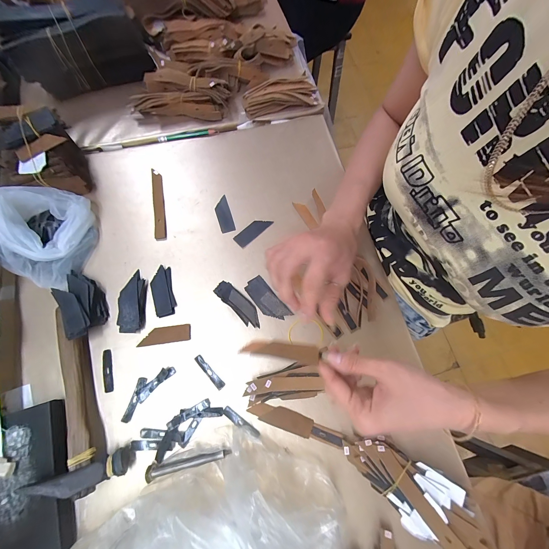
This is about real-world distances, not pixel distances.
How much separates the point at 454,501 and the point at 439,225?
29.4cm

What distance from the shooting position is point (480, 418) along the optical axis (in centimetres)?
21.0

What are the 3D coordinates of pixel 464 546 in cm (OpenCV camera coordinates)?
(18.7, 26.7, 24.5)

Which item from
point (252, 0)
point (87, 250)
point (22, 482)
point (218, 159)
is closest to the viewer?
point (22, 482)

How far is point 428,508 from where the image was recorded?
0.262 metres

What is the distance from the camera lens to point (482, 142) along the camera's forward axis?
0.178m

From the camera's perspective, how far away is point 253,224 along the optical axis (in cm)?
39.6

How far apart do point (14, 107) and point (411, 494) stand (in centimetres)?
71.0

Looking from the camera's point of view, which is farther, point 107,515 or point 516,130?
point 107,515

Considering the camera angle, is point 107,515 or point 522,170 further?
point 107,515

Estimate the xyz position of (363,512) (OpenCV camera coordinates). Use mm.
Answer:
(106, 283, 296)

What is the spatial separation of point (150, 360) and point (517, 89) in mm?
425

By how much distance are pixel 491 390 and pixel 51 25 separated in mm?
738

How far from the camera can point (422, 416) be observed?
209mm

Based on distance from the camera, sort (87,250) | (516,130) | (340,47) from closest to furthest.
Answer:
(516,130) < (87,250) < (340,47)

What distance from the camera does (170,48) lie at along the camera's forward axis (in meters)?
0.488

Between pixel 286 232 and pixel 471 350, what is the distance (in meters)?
1.085

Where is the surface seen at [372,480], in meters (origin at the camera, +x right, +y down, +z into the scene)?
(0.113, 0.238, 0.288)

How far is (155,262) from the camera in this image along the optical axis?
0.368 metres

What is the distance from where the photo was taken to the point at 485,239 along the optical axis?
0.200m

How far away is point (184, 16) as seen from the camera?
481 millimetres

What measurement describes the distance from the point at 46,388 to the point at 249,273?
29.6 cm

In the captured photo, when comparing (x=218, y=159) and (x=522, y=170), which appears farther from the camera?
(x=218, y=159)
